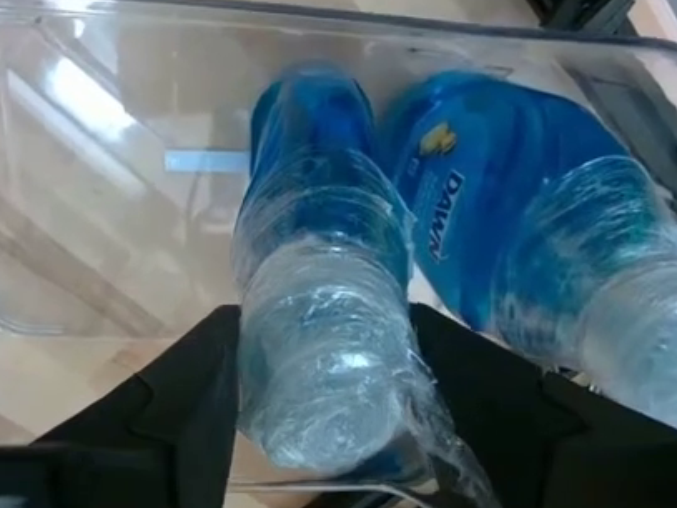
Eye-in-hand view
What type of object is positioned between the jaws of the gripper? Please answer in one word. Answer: Bottle
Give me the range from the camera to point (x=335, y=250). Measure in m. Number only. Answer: 0.099
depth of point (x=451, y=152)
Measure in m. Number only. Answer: 0.178
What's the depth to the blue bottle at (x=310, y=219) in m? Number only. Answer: 0.107
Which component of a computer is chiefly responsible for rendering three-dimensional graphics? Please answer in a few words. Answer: The graphics processing unit
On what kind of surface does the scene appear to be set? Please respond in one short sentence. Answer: The scene appears to be set on a light, wood-toned surface.
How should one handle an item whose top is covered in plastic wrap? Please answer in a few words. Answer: Grip it firmly, keeping it upright.
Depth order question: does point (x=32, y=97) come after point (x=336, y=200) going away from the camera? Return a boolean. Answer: true
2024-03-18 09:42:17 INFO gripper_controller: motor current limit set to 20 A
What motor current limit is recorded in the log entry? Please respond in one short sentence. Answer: The recorded motor current limit is 20 A.
